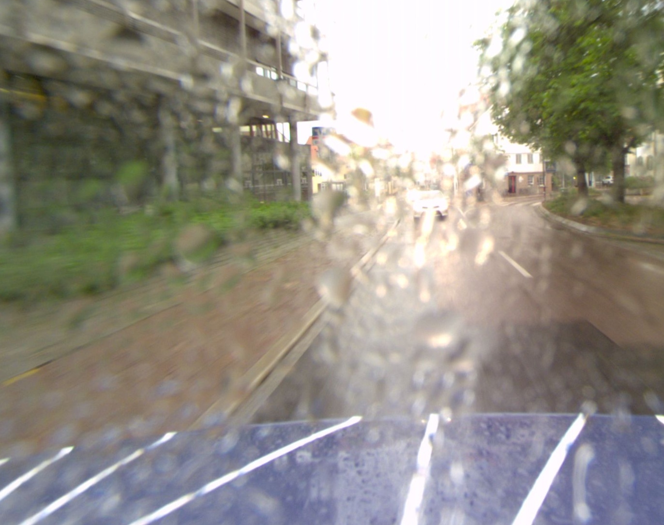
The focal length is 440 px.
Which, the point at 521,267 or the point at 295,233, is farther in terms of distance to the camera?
the point at 295,233

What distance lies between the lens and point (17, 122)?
14.1m

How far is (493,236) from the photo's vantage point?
40.7 ft

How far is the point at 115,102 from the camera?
1757 centimetres

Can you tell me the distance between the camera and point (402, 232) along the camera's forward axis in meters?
17.0

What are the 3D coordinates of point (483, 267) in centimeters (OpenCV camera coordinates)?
(294, 11, 817)

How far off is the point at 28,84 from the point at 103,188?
3.64 m

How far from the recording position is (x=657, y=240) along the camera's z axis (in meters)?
9.39

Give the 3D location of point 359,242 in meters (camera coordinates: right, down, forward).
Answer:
(0.97, -0.63, 13.91)

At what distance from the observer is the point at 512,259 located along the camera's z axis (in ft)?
28.4

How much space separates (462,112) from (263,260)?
191ft

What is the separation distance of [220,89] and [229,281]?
32.0ft

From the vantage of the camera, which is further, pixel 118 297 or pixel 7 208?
pixel 7 208

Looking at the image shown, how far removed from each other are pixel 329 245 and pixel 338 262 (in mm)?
2943

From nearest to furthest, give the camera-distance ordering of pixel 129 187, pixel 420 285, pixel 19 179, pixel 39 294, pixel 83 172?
1. pixel 39 294
2. pixel 420 285
3. pixel 19 179
4. pixel 83 172
5. pixel 129 187

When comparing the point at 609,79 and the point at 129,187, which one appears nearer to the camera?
the point at 609,79

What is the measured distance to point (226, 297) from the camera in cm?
763

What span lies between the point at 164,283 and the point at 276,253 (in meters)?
4.00

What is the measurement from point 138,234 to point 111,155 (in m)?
9.57

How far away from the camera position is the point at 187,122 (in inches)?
793

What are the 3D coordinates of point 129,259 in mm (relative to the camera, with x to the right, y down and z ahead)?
(-2606, -107, 6900)

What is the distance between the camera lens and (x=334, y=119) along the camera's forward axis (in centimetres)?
2402

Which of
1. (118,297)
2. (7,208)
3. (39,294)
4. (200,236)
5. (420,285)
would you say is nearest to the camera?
(39,294)
